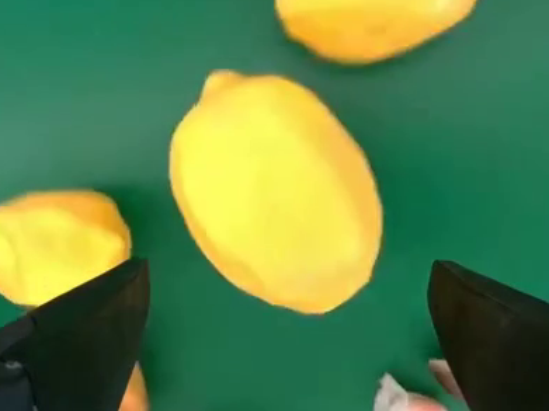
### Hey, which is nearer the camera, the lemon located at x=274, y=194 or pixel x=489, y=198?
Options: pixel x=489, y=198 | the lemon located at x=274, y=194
the lemon located at x=274, y=194

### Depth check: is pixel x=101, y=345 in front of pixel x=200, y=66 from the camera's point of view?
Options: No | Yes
Yes

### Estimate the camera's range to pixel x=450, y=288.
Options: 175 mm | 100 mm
100 mm

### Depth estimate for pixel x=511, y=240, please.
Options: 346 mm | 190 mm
190 mm

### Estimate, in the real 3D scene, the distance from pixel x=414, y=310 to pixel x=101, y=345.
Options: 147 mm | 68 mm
147 mm

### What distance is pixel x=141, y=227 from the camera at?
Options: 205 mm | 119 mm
205 mm

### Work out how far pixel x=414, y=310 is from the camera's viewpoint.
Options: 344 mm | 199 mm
199 mm

